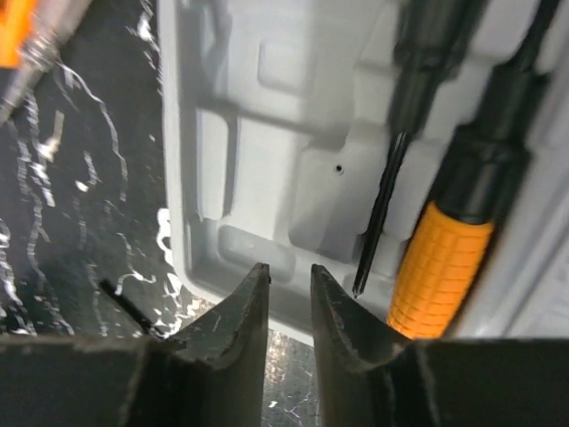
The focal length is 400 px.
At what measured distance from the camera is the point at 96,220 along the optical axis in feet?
0.728

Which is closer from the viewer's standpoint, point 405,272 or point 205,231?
point 405,272

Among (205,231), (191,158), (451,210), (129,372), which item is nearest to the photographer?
(129,372)

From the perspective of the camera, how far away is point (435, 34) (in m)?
0.098

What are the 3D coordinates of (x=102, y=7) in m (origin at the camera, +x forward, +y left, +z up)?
(0.159, 0.072, 0.082)

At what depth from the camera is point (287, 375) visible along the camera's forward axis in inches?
8.36

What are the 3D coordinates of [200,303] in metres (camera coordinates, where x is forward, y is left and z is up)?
(0.216, 0.046, -0.050)

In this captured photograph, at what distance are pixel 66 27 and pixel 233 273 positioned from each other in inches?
4.79

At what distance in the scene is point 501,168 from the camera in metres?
0.103

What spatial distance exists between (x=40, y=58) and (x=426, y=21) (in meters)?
0.164

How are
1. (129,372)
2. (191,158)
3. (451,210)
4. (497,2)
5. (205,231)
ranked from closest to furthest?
(129,372), (497,2), (451,210), (191,158), (205,231)

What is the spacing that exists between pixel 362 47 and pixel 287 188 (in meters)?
0.053

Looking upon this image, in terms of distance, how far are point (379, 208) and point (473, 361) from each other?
0.313 feet

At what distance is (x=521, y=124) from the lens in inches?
3.87

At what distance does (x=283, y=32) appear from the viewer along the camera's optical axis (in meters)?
0.127

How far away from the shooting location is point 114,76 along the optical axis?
172 millimetres

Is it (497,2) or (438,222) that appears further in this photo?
(438,222)

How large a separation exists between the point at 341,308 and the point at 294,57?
3.20 inches

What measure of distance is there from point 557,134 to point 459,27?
3.5 centimetres

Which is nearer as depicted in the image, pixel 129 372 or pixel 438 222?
pixel 129 372

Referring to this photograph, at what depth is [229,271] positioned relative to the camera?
0.579 feet

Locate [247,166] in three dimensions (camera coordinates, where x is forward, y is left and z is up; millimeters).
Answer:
(150, 14, 18)

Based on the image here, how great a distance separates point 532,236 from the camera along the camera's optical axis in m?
0.107
